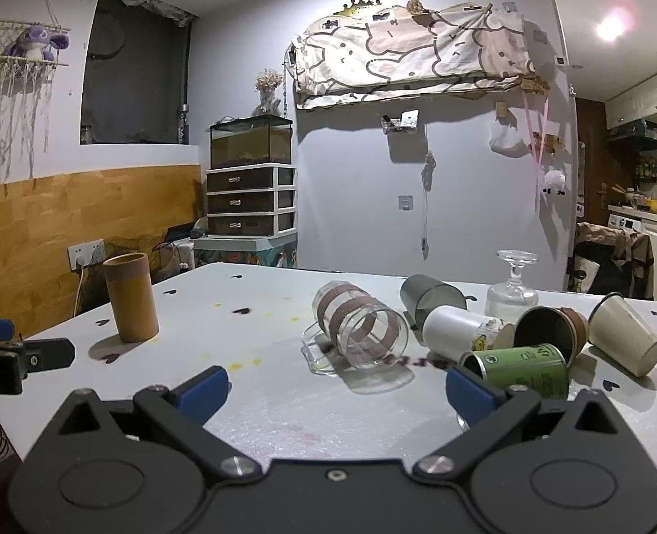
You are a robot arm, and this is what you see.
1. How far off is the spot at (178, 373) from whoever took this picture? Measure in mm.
around 355 millimetres
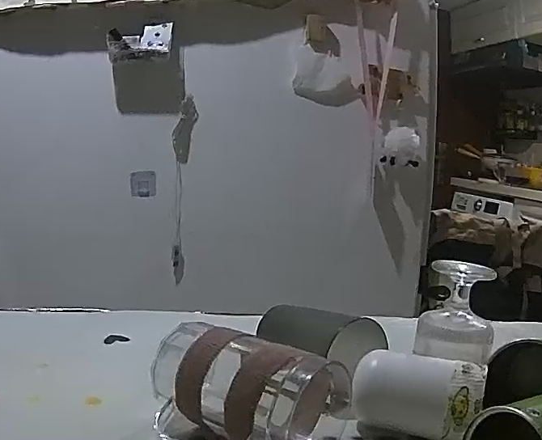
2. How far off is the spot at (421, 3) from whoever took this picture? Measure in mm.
around 1343 millimetres
